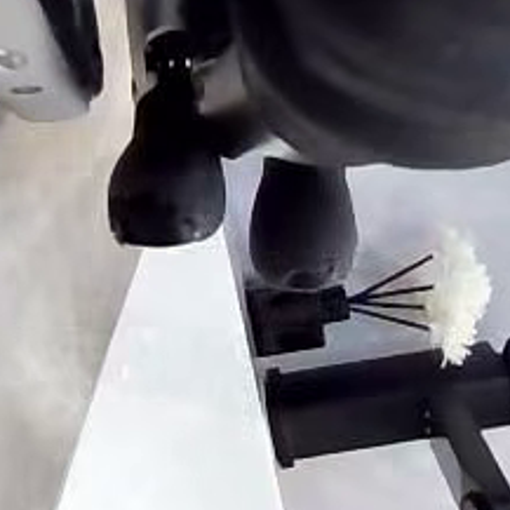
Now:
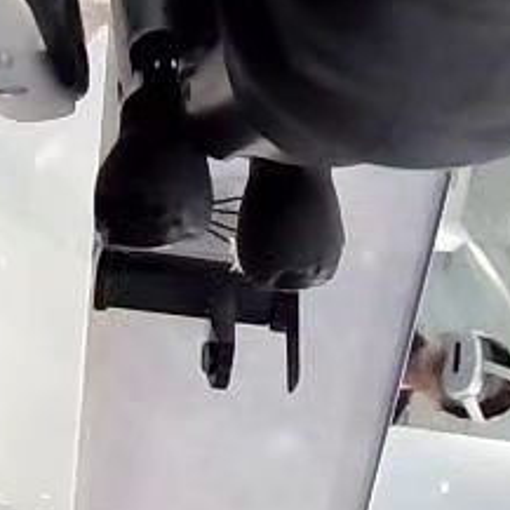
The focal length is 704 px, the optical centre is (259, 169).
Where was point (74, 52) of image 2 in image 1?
on the gripper
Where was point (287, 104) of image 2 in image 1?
on the gripper
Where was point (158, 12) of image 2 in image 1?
on the gripper
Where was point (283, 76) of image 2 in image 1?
on the gripper
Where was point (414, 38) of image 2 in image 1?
on the gripper
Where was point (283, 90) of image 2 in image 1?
on the gripper
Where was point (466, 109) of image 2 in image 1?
on the gripper
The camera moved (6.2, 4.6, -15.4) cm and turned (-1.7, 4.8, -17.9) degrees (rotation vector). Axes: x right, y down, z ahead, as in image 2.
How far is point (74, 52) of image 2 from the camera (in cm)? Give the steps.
Same point in image 1: it moves with the camera, so can't triangulate
Depth by eye ~ 10.5 cm
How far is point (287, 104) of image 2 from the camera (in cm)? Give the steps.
Same point in image 1: it moves with the camera, so can't triangulate
Depth by eye ~ 8.2 cm
